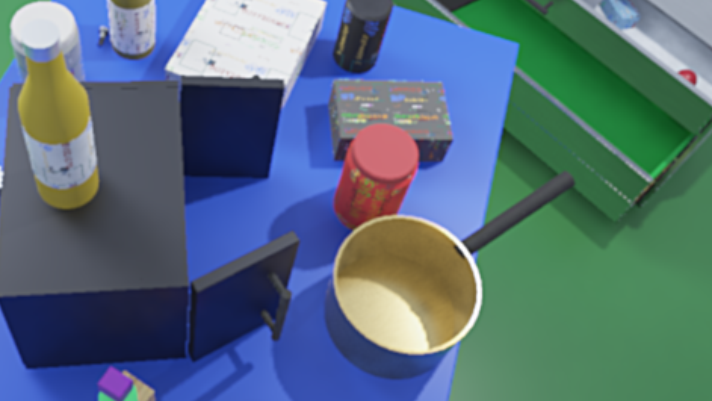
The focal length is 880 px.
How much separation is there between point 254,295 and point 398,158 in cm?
23.9

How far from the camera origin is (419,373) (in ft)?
3.416

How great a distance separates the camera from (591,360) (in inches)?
71.16

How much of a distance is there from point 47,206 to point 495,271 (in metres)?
1.185

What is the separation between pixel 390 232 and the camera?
1075 mm

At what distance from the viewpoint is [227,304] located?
917 mm

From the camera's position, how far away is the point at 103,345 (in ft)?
3.095

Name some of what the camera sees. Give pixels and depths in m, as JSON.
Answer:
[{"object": "bottle", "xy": [130, 6], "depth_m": 1.114}, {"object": "box", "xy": [390, 108], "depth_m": 1.175}, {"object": "jar", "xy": [375, 176], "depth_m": 1.020}]

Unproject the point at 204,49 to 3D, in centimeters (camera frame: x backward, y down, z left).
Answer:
(-116.6, -20.4, 20.4)

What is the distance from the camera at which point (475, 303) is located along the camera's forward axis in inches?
40.03

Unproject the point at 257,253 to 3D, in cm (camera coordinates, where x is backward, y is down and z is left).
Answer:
(-87.3, 5.2, 9.8)

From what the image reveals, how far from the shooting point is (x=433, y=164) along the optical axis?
121.1 cm

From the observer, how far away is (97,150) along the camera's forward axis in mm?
898
